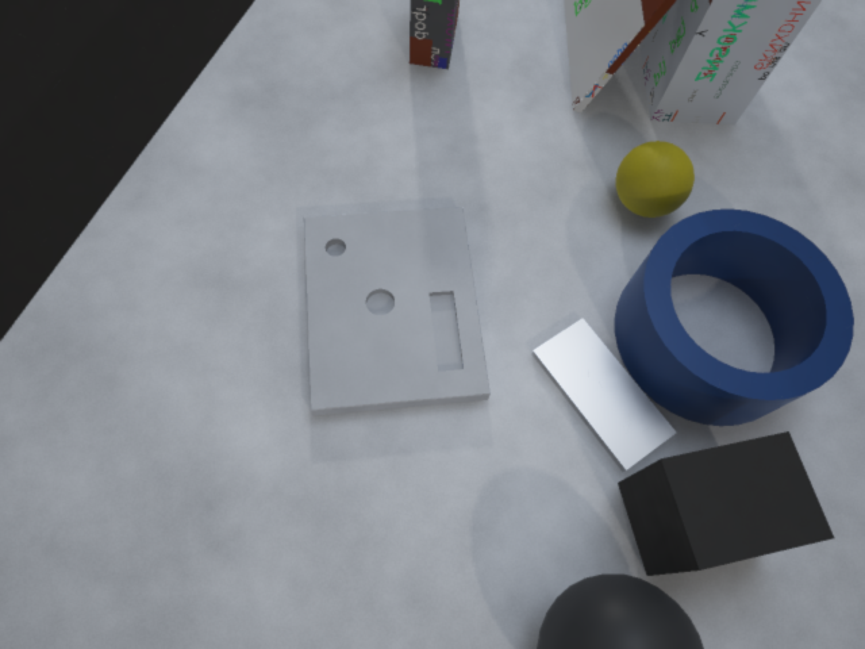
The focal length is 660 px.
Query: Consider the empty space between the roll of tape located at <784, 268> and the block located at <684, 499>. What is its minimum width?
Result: 17 millimetres
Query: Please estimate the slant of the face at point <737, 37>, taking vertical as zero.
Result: 0°
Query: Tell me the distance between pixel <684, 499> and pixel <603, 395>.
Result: 82 millimetres
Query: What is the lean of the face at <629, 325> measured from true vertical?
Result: 0°
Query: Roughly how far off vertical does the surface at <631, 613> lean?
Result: 55°
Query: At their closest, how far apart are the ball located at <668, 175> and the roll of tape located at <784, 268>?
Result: 18 millimetres
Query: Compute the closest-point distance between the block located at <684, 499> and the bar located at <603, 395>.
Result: 4 millimetres
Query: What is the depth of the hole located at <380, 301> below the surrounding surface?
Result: 5 millimetres
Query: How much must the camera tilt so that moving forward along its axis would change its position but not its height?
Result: 67°
